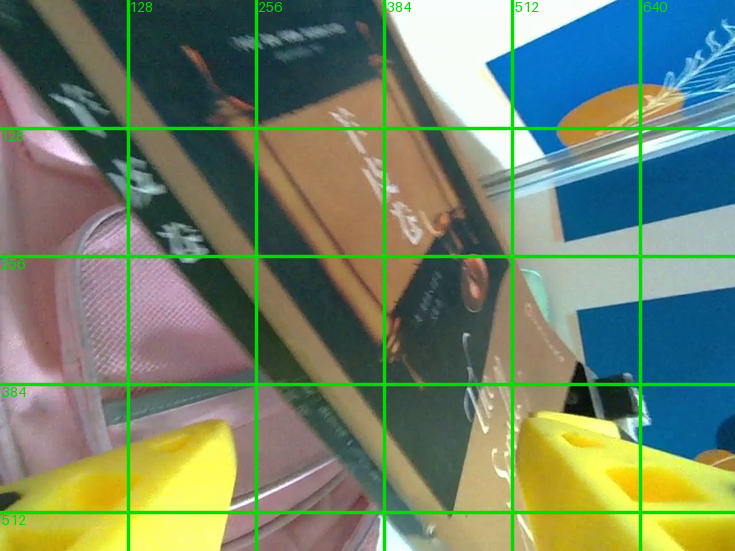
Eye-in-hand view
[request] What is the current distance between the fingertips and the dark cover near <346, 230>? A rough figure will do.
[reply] Around 5 centimetres to the dark cover near <346, 230>.
